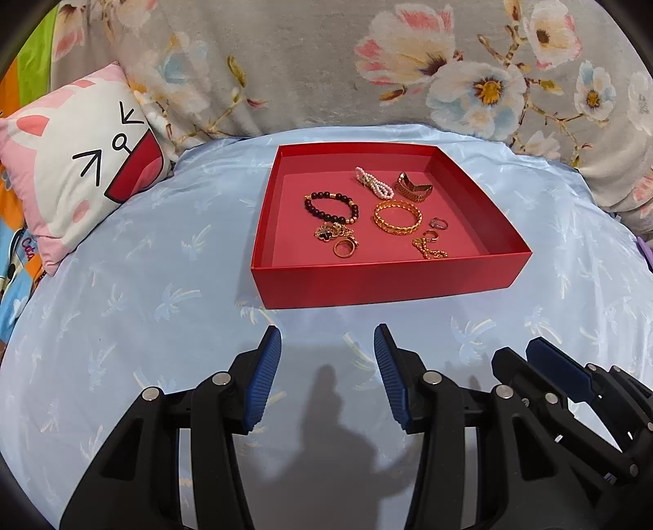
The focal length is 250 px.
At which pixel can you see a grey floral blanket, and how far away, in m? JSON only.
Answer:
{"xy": [326, 65], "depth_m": 0.340}

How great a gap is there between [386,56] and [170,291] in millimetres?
473

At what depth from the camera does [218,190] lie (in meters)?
0.34

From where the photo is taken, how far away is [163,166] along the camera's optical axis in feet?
1.46

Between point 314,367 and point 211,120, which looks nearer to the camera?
point 314,367

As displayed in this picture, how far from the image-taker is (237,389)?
0.07 metres

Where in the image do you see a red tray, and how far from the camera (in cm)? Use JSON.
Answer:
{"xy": [383, 285], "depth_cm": 18.4}

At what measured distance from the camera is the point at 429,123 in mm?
420

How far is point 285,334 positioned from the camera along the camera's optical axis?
0.603 ft

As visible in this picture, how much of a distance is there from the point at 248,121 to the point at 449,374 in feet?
1.72

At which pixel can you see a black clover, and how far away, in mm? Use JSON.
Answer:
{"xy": [324, 235], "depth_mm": 258}

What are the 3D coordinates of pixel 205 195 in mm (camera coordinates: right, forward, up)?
(-177, 328, 102)

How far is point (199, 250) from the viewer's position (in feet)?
0.82

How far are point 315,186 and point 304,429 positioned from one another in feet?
0.95

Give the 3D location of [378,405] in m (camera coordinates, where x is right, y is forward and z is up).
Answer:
(0.034, 0.144, -0.092)

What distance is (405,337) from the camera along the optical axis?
180 millimetres

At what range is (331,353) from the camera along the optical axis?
17.3cm

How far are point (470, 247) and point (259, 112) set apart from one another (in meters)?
0.44

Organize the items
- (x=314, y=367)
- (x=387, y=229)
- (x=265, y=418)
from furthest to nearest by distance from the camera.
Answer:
(x=387, y=229) > (x=314, y=367) > (x=265, y=418)

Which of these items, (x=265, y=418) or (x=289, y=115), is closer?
(x=265, y=418)
